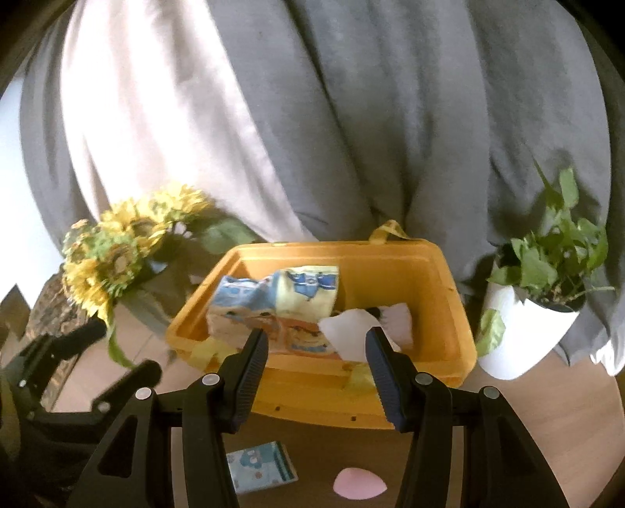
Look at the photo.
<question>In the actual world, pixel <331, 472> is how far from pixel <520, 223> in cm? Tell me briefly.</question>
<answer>~42.7 cm</answer>
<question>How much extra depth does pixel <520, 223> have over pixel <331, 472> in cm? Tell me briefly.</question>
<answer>Roughly 7.5 cm farther from the camera.</answer>
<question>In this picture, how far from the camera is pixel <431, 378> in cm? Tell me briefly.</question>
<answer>About 7.3 cm from the camera.</answer>
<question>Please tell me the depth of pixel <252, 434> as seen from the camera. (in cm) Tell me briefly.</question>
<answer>Close to 24.2 cm.</answer>
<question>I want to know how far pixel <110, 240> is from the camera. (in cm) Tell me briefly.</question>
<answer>21.3 cm, roughly.</answer>
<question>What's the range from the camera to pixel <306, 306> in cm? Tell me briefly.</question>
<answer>Depth: 29.1 cm.</answer>
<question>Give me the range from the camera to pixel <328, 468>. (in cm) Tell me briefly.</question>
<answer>19.9 cm.</answer>
